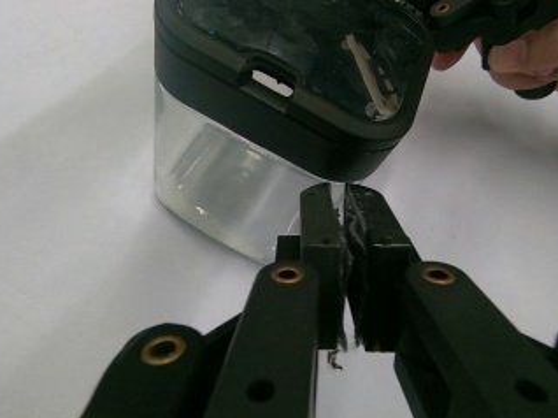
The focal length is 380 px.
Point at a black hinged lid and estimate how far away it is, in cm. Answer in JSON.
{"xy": [343, 48], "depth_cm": 10.5}
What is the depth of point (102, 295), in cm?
13.4
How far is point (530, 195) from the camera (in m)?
0.243
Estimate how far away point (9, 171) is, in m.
0.147
